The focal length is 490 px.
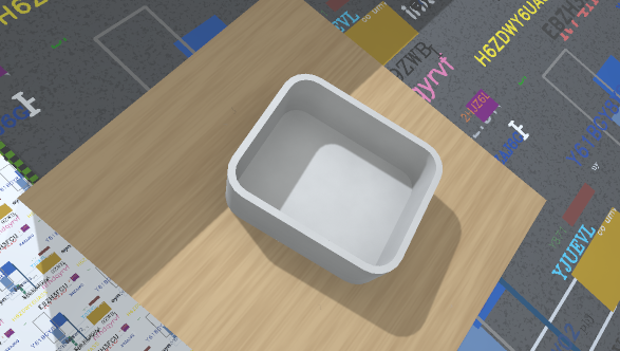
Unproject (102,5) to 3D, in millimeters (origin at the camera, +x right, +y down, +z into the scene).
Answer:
(-208, -171, 504)

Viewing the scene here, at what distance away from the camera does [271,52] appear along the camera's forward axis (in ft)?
1.714

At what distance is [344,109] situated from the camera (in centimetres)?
46.0

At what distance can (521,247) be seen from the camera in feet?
1.633

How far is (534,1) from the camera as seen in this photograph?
0.627m

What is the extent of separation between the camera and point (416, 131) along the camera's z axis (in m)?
0.522

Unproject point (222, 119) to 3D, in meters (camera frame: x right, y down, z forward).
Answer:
(-0.085, -0.055, 0.484)

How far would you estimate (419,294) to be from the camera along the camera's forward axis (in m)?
0.460

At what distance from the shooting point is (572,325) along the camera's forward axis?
0.479 metres

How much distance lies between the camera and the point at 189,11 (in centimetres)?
52.1
